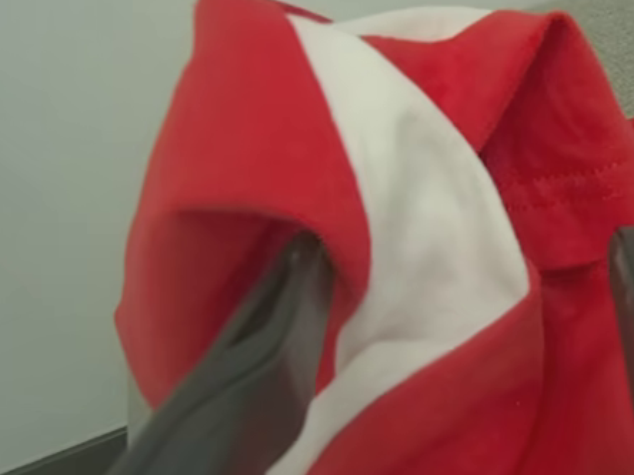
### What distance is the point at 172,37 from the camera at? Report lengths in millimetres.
It's roughly 406 millimetres from the lens.

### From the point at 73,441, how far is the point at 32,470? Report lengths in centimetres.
They're about 3.9 centimetres apart.

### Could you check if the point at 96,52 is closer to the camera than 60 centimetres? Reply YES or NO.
YES

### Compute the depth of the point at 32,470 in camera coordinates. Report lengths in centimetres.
Roughly 65.4 centimetres.

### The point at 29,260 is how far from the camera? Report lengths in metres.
About 0.505 metres.

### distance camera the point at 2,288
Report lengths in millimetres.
Roughly 518 millimetres from the viewpoint.

